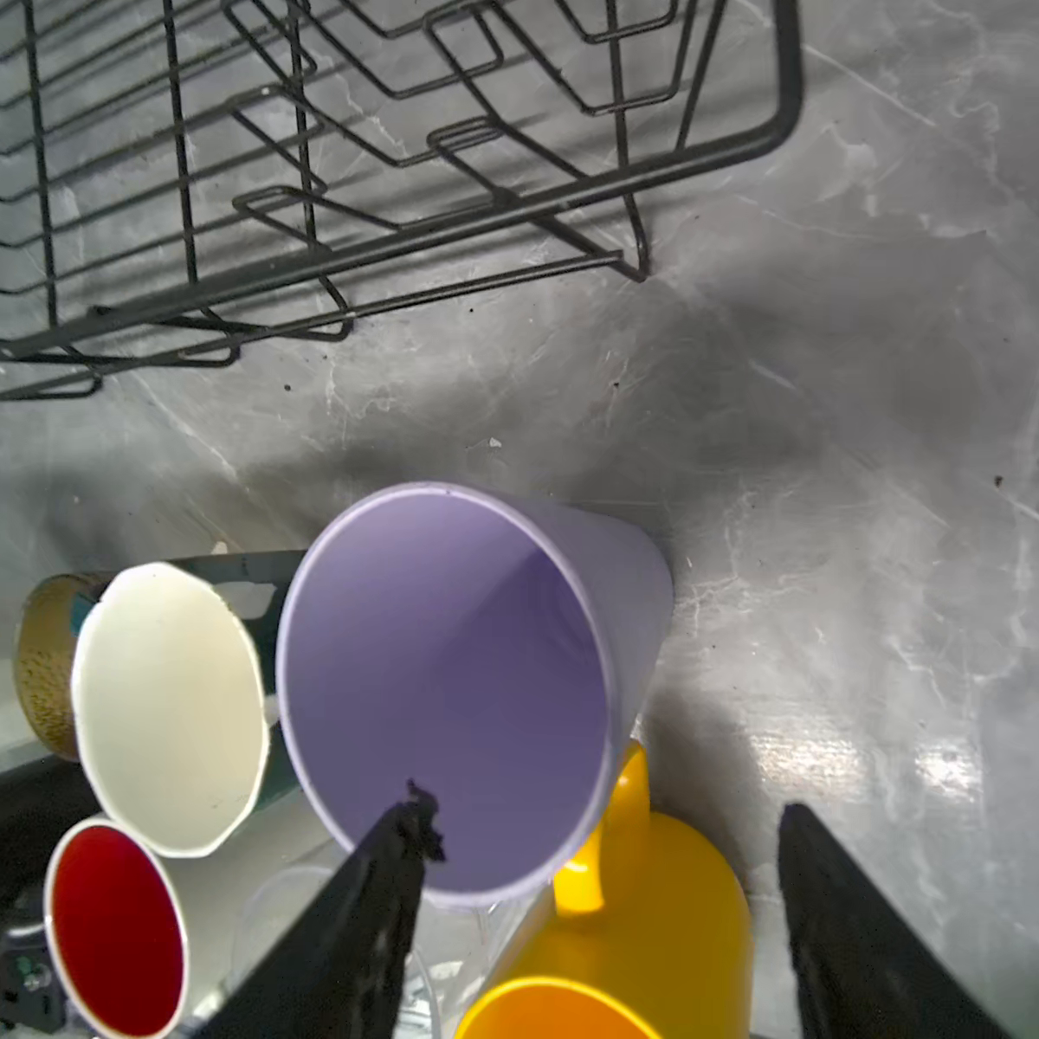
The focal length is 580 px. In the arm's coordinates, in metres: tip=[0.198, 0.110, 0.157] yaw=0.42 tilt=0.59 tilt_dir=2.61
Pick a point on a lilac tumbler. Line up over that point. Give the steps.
Lilac tumbler: at (407, 680)
Where the gripper would land: (630, 767)
Gap right in the picture ≈ -0.075 m
Gap up in the picture ≈ 0.003 m
Picture right, in the arm's axes = (cos(yaw), sin(yaw)) = (cos(0.42), sin(0.42)) = (0.913, 0.408)
Picture up, in the arm's axes = (-sin(yaw), cos(yaw)) = (-0.408, 0.913)
Move = gap right * picture right + gap up * picture up = -0.075 * (0.913, 0.408) + 0.003 * (-0.408, 0.913) = (-0.070, -0.028) m
New position = tip + move = (0.198, 0.110) + (-0.070, -0.028) = (0.128, 0.082) m
Length of the move = sqrt((-0.070)^2 + (-0.028)^2) = 0.075 m
Already lined up (within 0.02 m)? 0.075 >= 0.02, so no
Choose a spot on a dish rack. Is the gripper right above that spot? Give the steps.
Dish rack: at (245, 160)
Where the gripper would land: (630, 767)
Gap right in the picture ≈ -0.240 m
Gap up in the picture ≈ 0.218 m
Picture right, in the arm's axes = (cos(yaw), sin(yaw)) = (cos(0.42), sin(0.42)) = (0.913, 0.408)
Picture up, in the arm's axes = (-sin(yaw), cos(yaw)) = (-0.408, 0.913)
Move = gap right * picture right + gap up * picture up = -0.240 * (0.913, 0.408) + 0.218 * (-0.408, 0.913) = (-0.308, 0.101) m
New position = tip + move = (0.198, 0.110) + (-0.308, 0.101) = (-0.110, 0.211) m
Length of the move = sqrt((-0.308)^2 + 0.101^2) = 0.324 m
Lined up (within 0.02 m)? 0.324 >= 0.02, so no
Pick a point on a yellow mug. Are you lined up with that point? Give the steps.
Yellow mug: at (626, 961)
Where the gripper would land: (630, 767)
Gap right in the picture ≈ -0.014 m
Gap up in the picture ≈ -0.068 m
Picture right, in the arm's axes = (cos(yaw), sin(yaw)) = (cos(0.42), sin(0.42)) = (0.913, 0.408)
Picture up, in the arm's axes = (-sin(yaw), cos(yaw)) = (-0.408, 0.913)
Move = gap right * picture right + gap up * picture up = -0.014 * (0.913, 0.408) + (-0.068) * (-0.408, 0.913) = (0.015, -0.068) m
New position = tip + move = (0.198, 0.110) + (0.015, -0.068) = (0.213, 0.042) m
Length of the move = sqrt(0.015^2 + (-0.068)^2) = 0.070 m
Lined up (within 0.02 m)? 0.070 >= 0.02, so no
